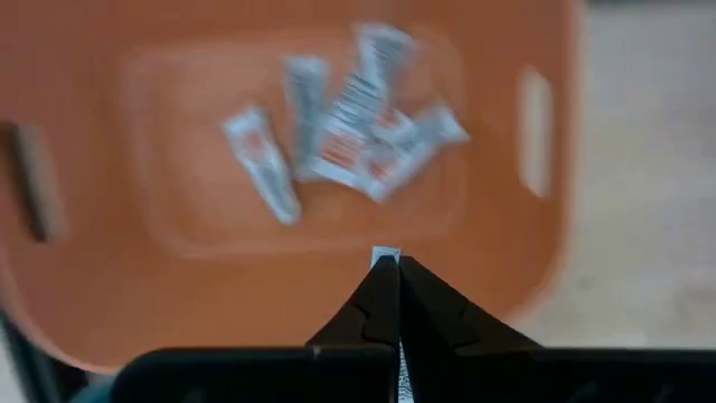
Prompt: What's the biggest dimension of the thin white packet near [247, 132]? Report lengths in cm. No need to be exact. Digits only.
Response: 6

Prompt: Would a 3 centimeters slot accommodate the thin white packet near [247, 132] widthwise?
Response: Yes

